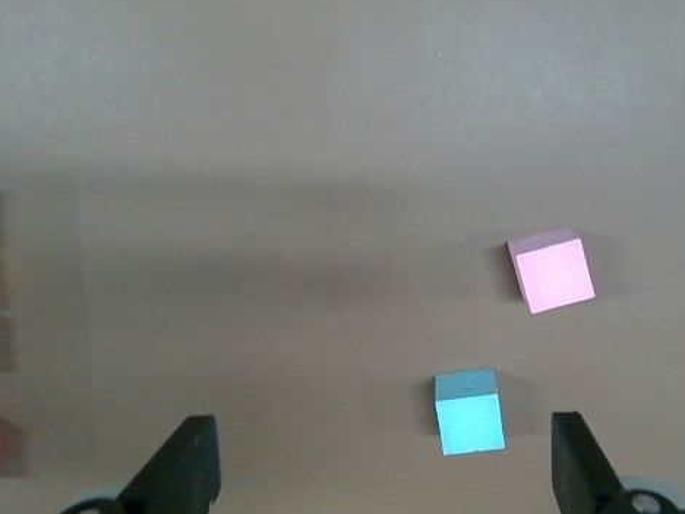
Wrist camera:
**Do I correct left or right to get aligned with the loose pink cube at pixel (554,270)?**
right

**Which way should the end effector shift to line up with the loose light blue cube at pixel (470,413), left or right?**
right

**how far is the loose light blue cube at pixel (470,413) in front of gripper along the direction its pointing
Report lengths in mm.**
373

